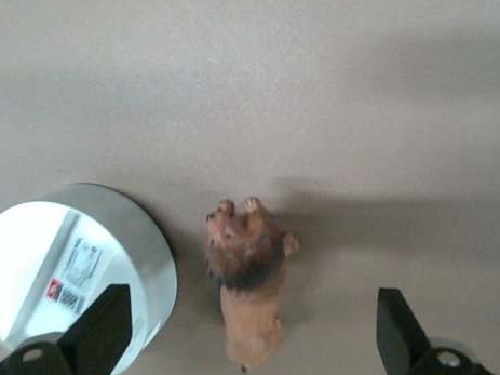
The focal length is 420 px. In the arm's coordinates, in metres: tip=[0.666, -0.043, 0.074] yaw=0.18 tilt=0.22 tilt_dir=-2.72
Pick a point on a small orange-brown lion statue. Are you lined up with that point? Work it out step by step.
Small orange-brown lion statue: at (247, 251)
Spot straight below the gripper: (269, 285)
Gap right in the image ≈ -0.006 m
Gap up in the image ≈ 0.018 m
Image right, in the arm's axes = (cos(yaw), sin(yaw)) = (cos(0.18), sin(0.18)) = (0.984, 0.179)
Image up, in the arm's axes = (-sin(yaw), cos(yaw)) = (-0.179, 0.984)
Move = gap right × image right + gap up × image up = -0.006 × (0.984, 0.179) + 0.018 × (-0.179, 0.984) = (-0.009, 0.017) m
New position = tip + move = (0.666, -0.043) + (-0.009, 0.017) = (0.657, -0.026) m
Distance to move = √((-0.009)² + 0.017²) = 0.019 m
Lined up (within 0.02 m)? 0.019 < 0.02, so yes
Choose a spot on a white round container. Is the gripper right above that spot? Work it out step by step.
White round container: at (53, 251)
Spot straight below the gripper: (269, 285)
Gap right in the image ≈ -0.137 m
Gap up in the image ≈ -0.005 m, ignoring height (the point only appears above the landing spot because of the viewpoint)
Image right, in the arm's axes = (cos(yaw), sin(yaw)) = (cos(0.18), sin(0.18)) = (0.984, 0.179)
Image up, in the arm's axes = (-sin(yaw), cos(yaw)) = (-0.179, 0.984)
Move = gap right × image right + gap up × image up = -0.137 × (0.984, 0.179) + (-0.005) × (-0.179, 0.984) = (-0.134, -0.029) m
New position = tip + move = (0.666, -0.043) + (-0.134, -0.029) = (0.532, -0.072) m
Distance to move = √((-0.134)² + (-0.029)²) = 0.137 m
Lined up (within 0.02 m)? 0.137 ≥ 0.02, so no
